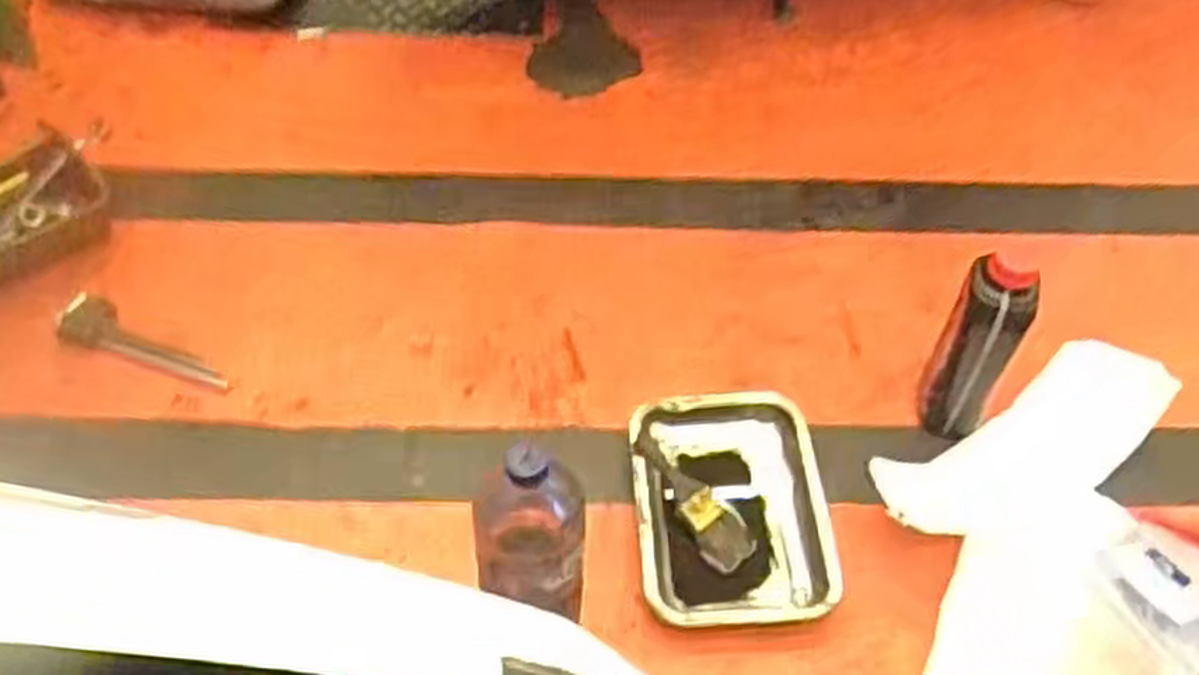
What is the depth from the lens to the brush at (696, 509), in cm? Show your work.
Edge pixels: (643, 429), (737, 570)
Actual span parallel to the image plane ≈ 17.3 cm
Span in pixels = √((737 - 643)² + (570 - 429)²) = 169 px
Focal length ≈ 1060 px
Depth = focal length · actual span / span in pixels = 1060 · 17.3 / 169 = 108.5 cm
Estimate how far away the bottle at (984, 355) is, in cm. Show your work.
Edge pixels: (1013, 265), (939, 438)
Actual span parallel to the image plane ≈ 19.7 cm
Span in pixels = √((1013 - 939)² + (438 - 265)²) = 188 px
Depth = focal length · actual span / span in pixels = 1060 · 19.7 / 188 = 111.1 cm
